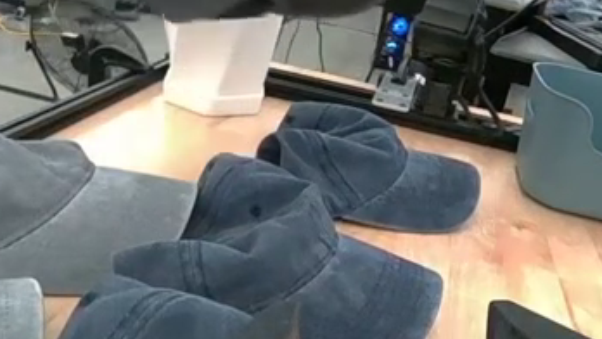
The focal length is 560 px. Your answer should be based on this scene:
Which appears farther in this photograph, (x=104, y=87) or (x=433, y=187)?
(x=104, y=87)

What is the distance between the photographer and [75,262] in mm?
357

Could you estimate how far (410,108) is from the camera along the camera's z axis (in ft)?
2.539

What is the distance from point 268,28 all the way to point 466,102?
0.295 m

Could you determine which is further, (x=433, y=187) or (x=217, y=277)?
(x=433, y=187)

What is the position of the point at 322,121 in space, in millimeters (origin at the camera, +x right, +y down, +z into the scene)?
(23, -48, 587)

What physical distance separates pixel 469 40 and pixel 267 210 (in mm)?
440

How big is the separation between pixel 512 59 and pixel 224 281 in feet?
3.038

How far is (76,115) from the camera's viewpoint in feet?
2.007

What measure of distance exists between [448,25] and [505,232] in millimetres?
305

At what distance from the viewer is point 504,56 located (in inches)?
42.50

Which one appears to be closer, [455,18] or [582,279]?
[582,279]

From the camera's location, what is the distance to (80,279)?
35.5 cm

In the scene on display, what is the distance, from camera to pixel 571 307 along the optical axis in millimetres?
419

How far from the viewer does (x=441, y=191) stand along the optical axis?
0.516m

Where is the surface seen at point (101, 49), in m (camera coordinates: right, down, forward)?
(-0.255, -0.152, 0.750)

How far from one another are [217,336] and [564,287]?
0.321 m

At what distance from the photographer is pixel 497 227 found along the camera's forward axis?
1.727 feet

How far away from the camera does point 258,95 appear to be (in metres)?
0.711

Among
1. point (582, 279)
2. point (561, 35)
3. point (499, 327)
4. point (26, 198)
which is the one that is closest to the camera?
point (499, 327)

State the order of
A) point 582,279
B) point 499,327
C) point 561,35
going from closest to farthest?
1. point 499,327
2. point 582,279
3. point 561,35

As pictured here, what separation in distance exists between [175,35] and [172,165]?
0.626 ft

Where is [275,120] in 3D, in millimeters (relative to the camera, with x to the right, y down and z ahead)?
(-30, -60, 705)
